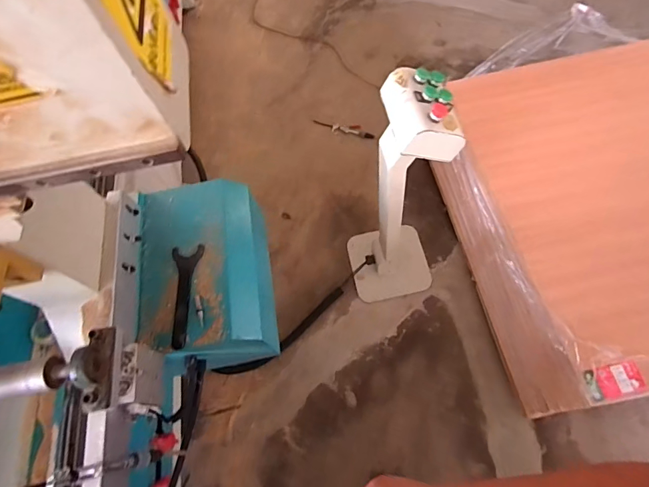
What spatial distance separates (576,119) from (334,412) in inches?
62.01

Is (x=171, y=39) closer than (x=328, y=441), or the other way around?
(x=171, y=39)

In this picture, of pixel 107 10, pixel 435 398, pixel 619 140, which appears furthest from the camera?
pixel 619 140

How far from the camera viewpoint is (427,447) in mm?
1410

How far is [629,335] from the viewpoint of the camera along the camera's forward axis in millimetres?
1385

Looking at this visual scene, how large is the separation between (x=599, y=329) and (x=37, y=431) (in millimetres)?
1654

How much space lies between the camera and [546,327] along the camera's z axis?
123.2 centimetres

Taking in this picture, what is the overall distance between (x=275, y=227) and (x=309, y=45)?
3.838 ft

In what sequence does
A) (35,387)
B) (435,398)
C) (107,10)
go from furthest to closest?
(435,398) → (35,387) → (107,10)

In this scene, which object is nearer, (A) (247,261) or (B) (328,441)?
(A) (247,261)

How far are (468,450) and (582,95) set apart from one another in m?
1.542

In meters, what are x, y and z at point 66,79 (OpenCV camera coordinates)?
(-0.234, -0.150, 0.385)

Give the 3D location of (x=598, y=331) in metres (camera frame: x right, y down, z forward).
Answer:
(0.981, 0.315, 1.438)

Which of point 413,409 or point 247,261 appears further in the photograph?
point 413,409

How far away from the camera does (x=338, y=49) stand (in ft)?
7.514

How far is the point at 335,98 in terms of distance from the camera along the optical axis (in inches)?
83.87

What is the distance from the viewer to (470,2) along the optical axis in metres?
2.407

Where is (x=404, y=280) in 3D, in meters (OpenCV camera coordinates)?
(0.320, 0.145, 1.631)

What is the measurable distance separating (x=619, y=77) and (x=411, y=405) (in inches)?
66.58

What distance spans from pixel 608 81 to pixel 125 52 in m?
2.075

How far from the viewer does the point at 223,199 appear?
102.2 cm

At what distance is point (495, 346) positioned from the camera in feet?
5.054

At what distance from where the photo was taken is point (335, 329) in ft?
5.390
